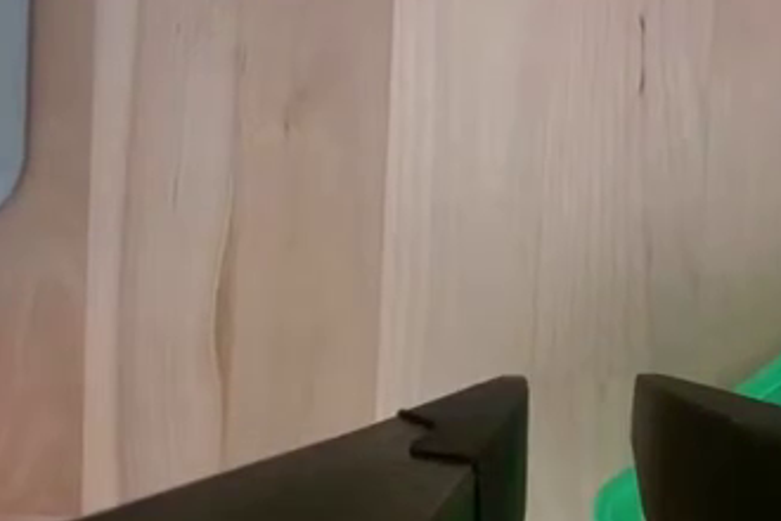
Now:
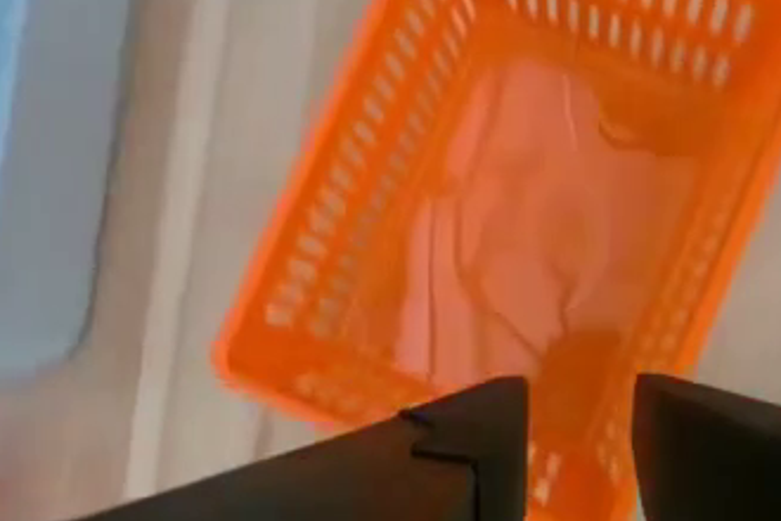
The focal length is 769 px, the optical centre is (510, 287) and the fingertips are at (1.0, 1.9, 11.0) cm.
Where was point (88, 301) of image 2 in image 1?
[23, 144]
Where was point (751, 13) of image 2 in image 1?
out of view
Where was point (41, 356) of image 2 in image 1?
out of view
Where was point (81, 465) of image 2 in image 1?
[37, 320]
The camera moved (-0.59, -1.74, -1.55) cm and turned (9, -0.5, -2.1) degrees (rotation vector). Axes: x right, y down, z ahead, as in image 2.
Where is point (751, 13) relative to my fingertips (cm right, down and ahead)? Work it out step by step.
In image 1: out of view, so can't triangulate
Estimated depth ≈ 20.5 cm
Right of the camera = (x − centre x) × depth ÷ focal length = (751 − 510) × 20.5 ÷ 769 = 6.4 cm
Down from the camera = (y − centre y) × depth ÷ focal length = (13 − 287) × 20.5 ÷ 769 = -7.3 cm
From the fingertips = (right, down, depth) − fingertips = (6.4, -7.3, 20.5) − (1.0, 1.9, 11.0) = (5.4, -9.2, 9.5) cm
Between the fingers? no
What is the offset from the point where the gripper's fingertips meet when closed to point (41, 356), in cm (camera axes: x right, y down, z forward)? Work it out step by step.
In image 1: out of view, so can't triangulate
Estimated depth ≈ 24.1 cm
Right of the camera ≈ -14.9 cm
Down from the camera ≈ 2.2 cm
From the fingertips = (right, down, depth) − fingertips = (-14.9, 2.2, 24.1) − (1.0, 1.9, 11.0) = (-15.9, 0.3, 13.1) cm
Between the fingers? no
